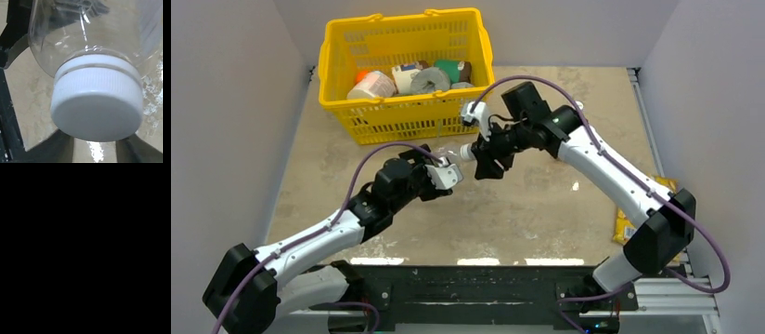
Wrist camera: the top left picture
open gripper how much for the white bottle cap @ (x=98, y=108)? Answer: approximately 3.8 cm
Say the depth of the white bottle cap @ (x=98, y=108). Answer: approximately 9.2 cm
